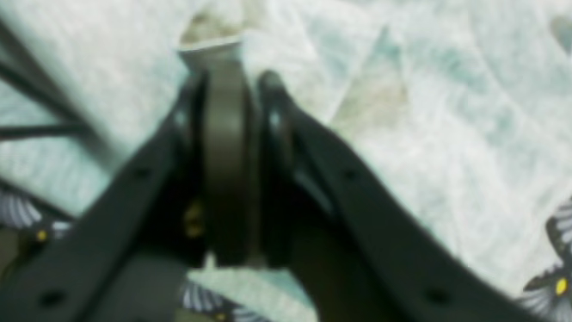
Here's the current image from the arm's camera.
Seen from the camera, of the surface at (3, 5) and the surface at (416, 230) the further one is the surface at (3, 5).
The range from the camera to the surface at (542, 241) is 0.187 metres.
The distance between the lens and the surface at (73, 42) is 0.148 metres.
